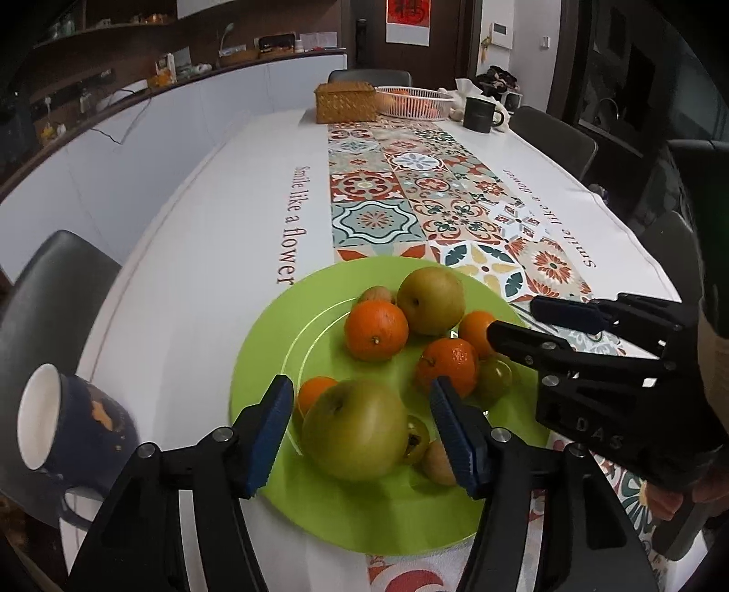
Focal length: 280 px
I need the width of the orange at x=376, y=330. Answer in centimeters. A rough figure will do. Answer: About 4 cm.
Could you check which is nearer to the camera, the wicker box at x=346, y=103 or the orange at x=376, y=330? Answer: The orange.
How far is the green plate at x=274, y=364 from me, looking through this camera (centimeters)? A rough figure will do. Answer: About 18 cm.
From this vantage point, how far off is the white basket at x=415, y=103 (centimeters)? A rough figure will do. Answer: About 59 cm.
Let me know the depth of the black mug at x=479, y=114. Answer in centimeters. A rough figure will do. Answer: About 57 cm.
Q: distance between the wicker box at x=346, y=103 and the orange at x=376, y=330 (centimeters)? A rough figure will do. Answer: About 66 cm.
